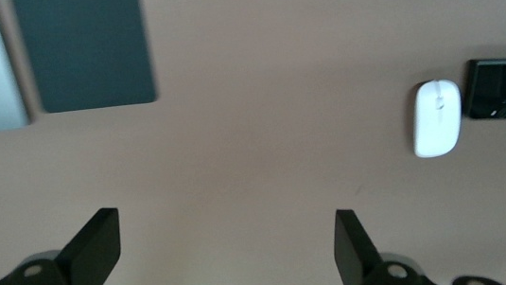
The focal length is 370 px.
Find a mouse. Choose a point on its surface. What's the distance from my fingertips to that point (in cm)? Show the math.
Where the fingertips would meet: pixel (226, 229), depth ≈ 16.4 cm
Mouse: pixel (439, 96), depth ≈ 48.4 cm
Ahead = object depth - fingertip depth = 48.4 - 16.4 = 32.0 cm
Right of the fingertips ≈ 26.2 cm
Down from the fingertips ≈ -5.4 cm
Straight-line distance = √(ahead² + right² + down²) = √(32.0² + 26.2² + (-5.4)²) = 41.7 cm
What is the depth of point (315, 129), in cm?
51.6
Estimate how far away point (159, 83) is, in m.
0.49
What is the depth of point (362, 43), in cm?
48.1
